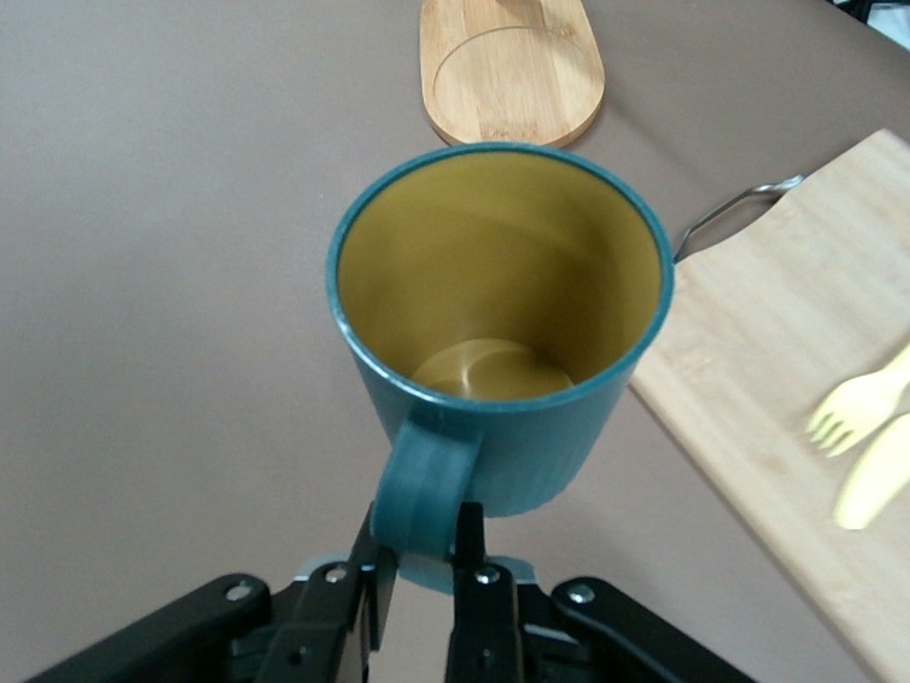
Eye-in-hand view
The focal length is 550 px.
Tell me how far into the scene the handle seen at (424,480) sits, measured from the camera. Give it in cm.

12.2 centimeters.

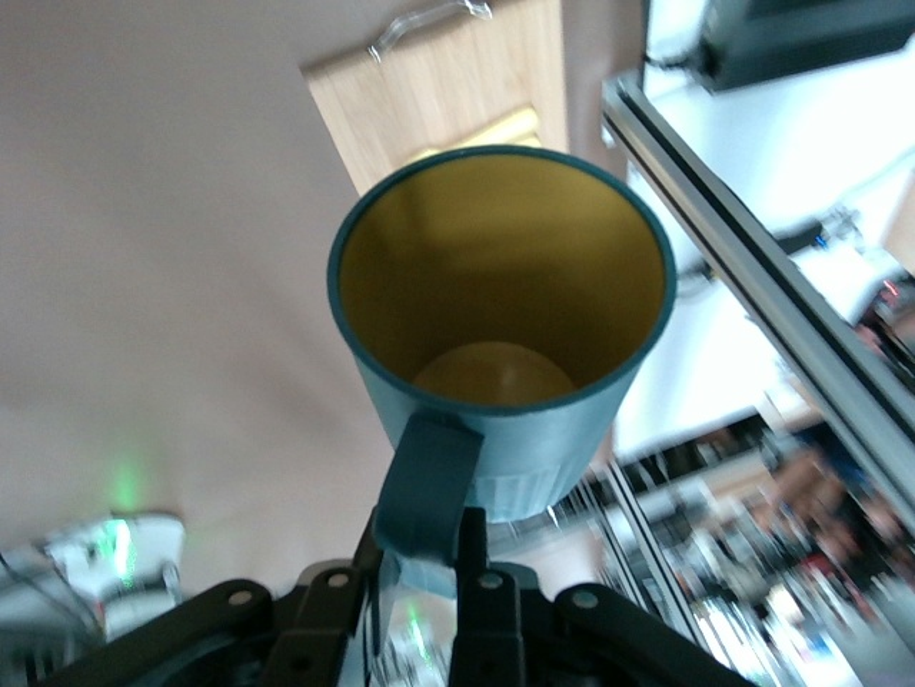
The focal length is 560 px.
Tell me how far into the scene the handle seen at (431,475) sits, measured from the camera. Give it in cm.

12.1 centimeters.

